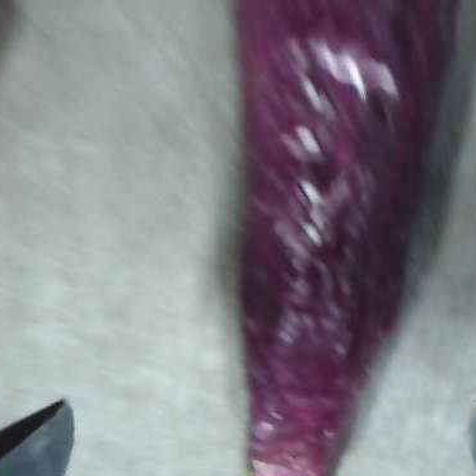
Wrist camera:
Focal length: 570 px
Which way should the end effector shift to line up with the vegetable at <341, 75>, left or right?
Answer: Right.
